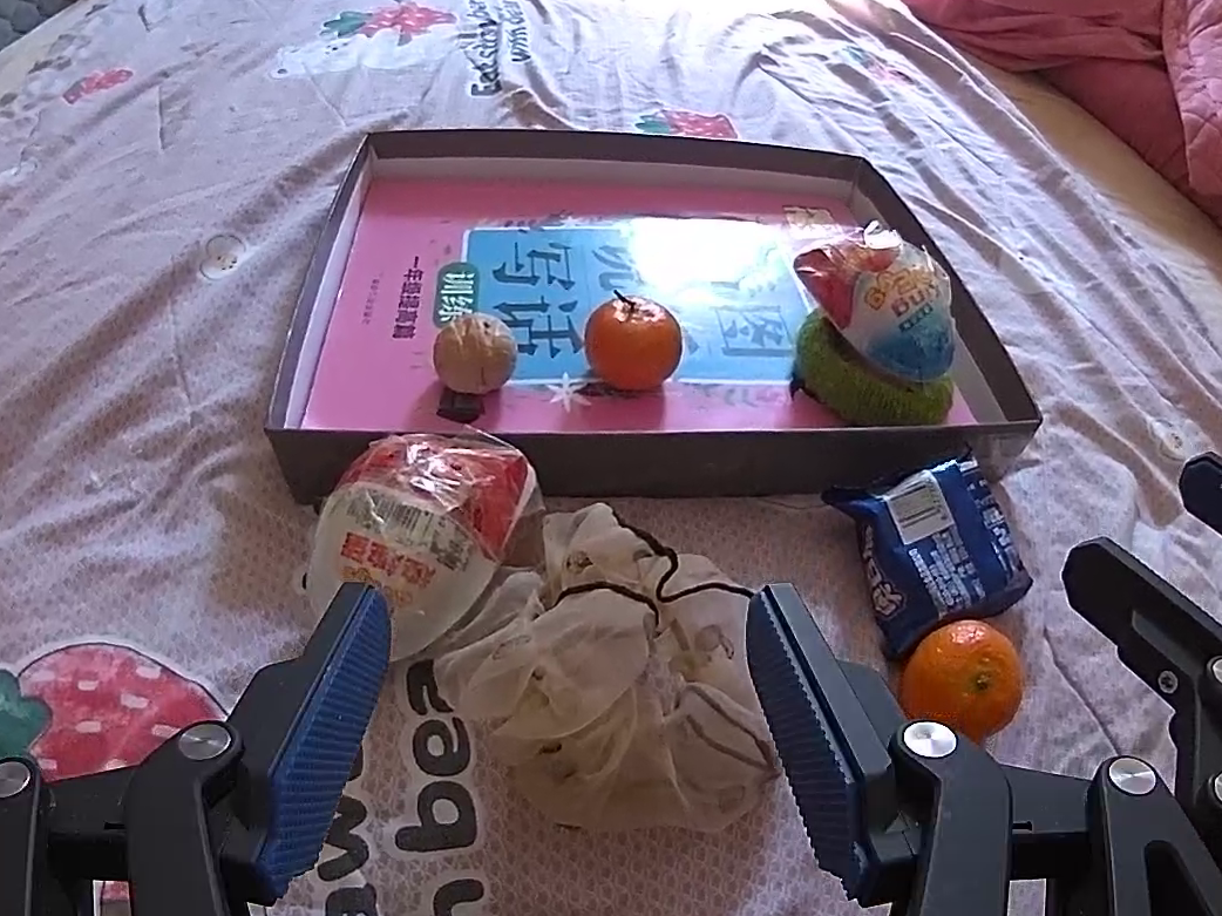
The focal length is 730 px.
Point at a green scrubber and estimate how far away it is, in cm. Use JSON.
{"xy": [869, 392], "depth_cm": 27.4}
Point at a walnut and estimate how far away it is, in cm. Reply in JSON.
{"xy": [473, 351], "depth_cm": 26.7}
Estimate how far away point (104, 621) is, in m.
0.20
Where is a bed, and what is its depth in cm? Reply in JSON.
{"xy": [1, 263], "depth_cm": 31.5}
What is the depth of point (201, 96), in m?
0.45
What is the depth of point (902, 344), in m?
0.27
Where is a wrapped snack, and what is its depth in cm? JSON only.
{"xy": [887, 304], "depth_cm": 26.5}
